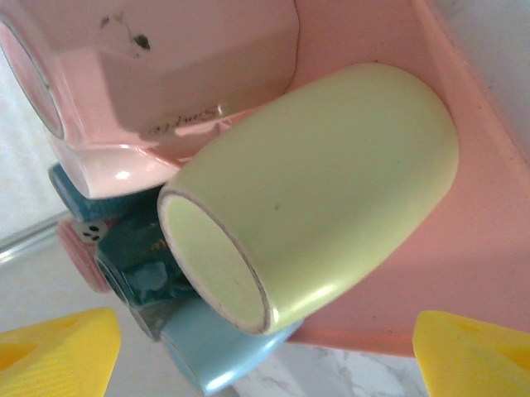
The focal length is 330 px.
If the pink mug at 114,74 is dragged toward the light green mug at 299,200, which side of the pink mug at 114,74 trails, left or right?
left
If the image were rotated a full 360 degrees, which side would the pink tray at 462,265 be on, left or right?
right
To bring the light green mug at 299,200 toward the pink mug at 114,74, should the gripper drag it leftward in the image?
yes
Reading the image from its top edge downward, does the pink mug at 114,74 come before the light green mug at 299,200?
yes
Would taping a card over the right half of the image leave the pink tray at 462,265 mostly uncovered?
no
